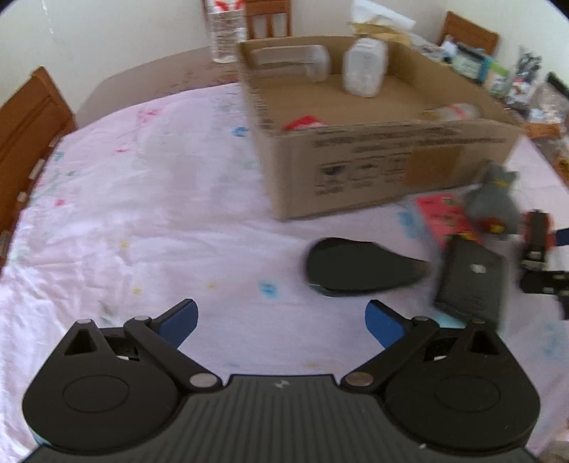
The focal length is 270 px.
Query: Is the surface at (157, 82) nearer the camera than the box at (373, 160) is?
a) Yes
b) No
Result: b)
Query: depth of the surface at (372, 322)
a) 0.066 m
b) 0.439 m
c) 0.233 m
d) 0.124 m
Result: d)
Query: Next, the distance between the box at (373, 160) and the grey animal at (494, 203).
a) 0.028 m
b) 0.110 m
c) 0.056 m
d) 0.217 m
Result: b)
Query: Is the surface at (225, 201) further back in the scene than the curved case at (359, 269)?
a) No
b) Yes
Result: b)
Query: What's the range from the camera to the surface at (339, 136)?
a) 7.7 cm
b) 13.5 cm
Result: b)
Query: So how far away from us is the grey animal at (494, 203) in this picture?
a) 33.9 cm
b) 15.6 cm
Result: b)
